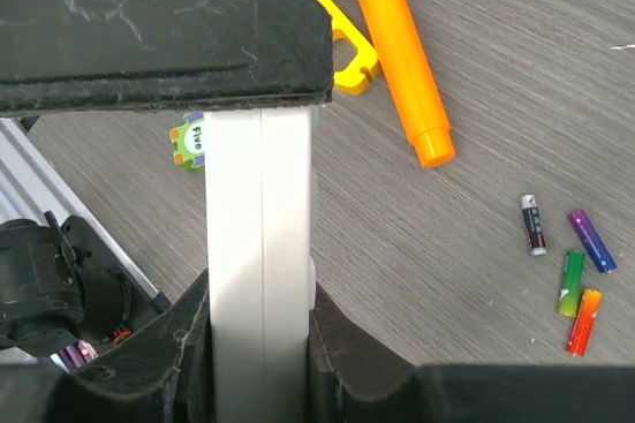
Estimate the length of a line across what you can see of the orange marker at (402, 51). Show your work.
True span ≈ 3.1 cm
Edges: (380, 61), (421, 44)
Span in the image = √((421 - 380)² + (61 - 44)²) = 44 px
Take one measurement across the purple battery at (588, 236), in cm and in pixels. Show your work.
True span ≈ 4.3 cm
Edges: (574, 211), (609, 271)
Span in the image = √((609 - 574)² + (271 - 211)²) = 69 px
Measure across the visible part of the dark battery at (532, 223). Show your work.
True span ≈ 4.2 cm
Edges: (527, 194), (539, 254)
Span in the image = √((539 - 527)² + (254 - 194)²) = 61 px
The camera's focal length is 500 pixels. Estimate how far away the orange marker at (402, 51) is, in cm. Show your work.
Depth = focal length × true span / span in the image = 500 × 3.1 / 44 = 35.2 cm
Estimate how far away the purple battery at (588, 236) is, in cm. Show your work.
Depth = focal length × true span / span in the image = 500 × 4.3 / 69 = 31.2 cm
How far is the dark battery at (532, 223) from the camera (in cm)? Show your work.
Depth = focal length × true span / span in the image = 500 × 4.2 / 61 = 34.4 cm
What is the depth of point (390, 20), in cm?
37.7
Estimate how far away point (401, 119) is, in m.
0.37
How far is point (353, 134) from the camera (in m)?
0.41
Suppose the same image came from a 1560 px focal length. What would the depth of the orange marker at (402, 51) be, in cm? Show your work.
Depth = focal length × true span / span in the image = 1560 × 3.1 / 44 = 109.9 cm
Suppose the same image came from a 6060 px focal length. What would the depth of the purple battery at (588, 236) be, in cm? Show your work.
Depth = focal length × true span / span in the image = 6060 × 4.3 / 69 = 377.7 cm
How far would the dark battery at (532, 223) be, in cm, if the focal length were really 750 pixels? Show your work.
Depth = focal length × true span / span in the image = 750 × 4.2 / 61 = 51.6 cm
